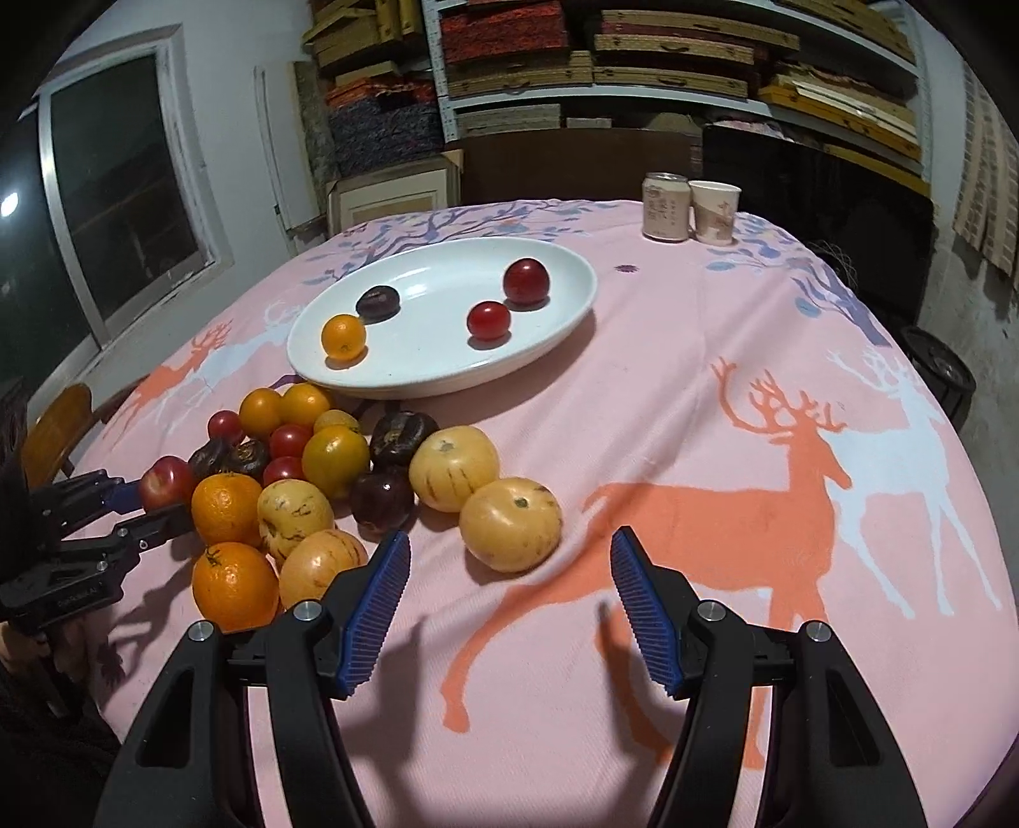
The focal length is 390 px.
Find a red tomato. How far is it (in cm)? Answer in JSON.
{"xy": [490, 317], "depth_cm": 26.1}
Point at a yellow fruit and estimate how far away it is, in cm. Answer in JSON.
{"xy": [334, 458], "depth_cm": 17.8}
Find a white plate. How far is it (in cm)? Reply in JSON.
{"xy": [419, 351], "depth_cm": 28.3}
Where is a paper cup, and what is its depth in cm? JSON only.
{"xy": [716, 199], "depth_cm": 38.5}
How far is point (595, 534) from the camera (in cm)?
16.0
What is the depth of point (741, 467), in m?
0.181
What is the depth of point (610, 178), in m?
1.118
